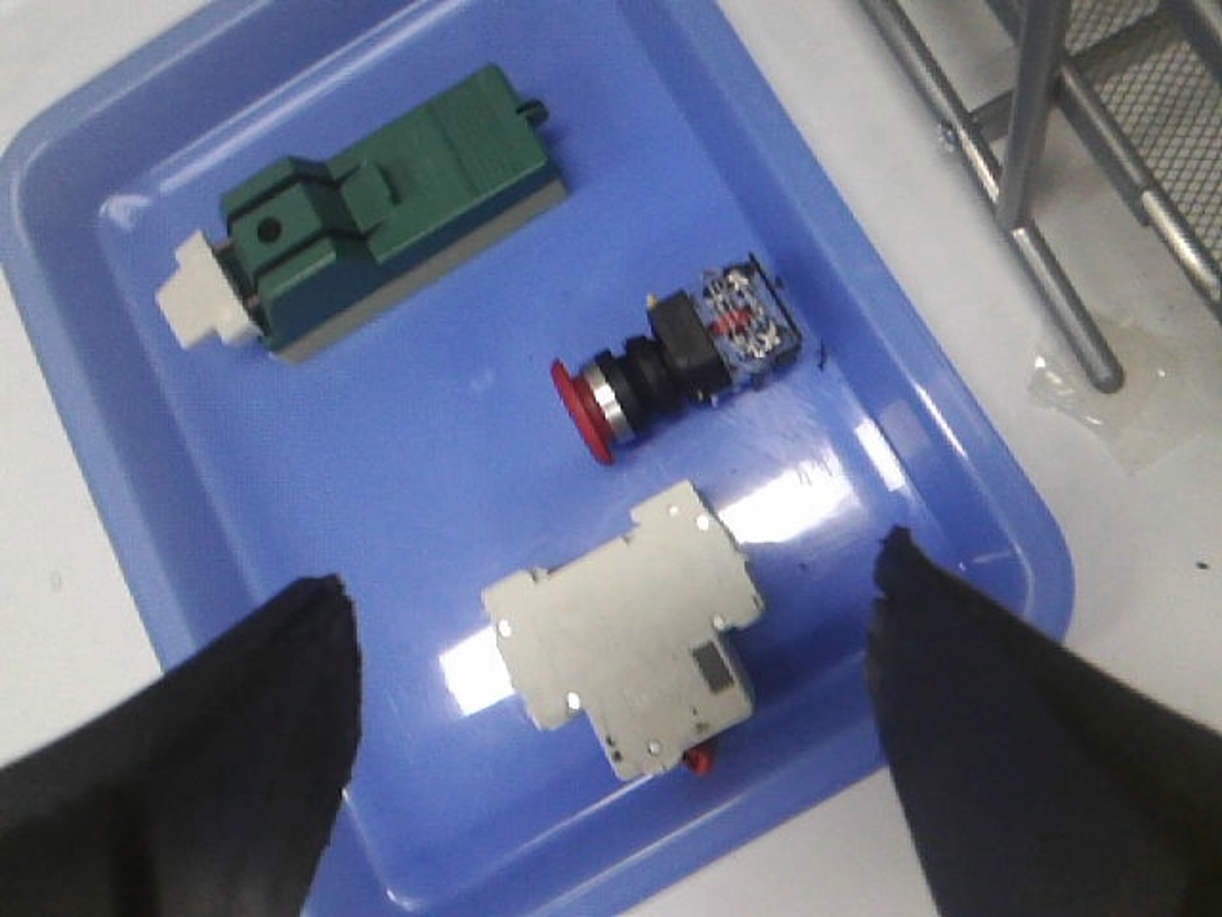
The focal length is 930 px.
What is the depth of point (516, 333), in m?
0.332
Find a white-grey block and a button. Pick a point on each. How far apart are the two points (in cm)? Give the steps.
White-grey block: pixel (621, 652), depth ≈ 27.2 cm
Button: pixel (678, 365), depth ≈ 29.0 cm
Difference across the image ≈ 8.6 cm
Depth difference = 29.0 − 27.2 = 1.8 cm
Total distance = √(difference across the image² + depth difference²) = √(8.6² + 1.8²) = 8.8 cm
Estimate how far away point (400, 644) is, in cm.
32.1
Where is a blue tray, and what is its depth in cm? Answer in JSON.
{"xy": [115, 268], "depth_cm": 36.4}
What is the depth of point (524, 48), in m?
0.349
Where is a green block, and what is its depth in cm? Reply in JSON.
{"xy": [384, 201], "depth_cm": 31.4}
